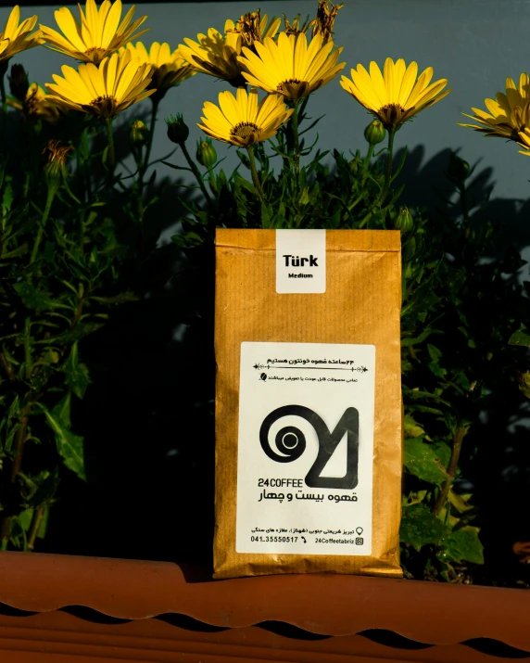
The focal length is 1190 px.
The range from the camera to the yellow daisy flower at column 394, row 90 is 26 inches.
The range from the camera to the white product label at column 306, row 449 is 24 inches.
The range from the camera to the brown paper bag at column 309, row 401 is 24 inches.
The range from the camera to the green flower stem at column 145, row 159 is 28 inches.
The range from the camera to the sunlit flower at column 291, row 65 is 25 inches.
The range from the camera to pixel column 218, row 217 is 26 inches.
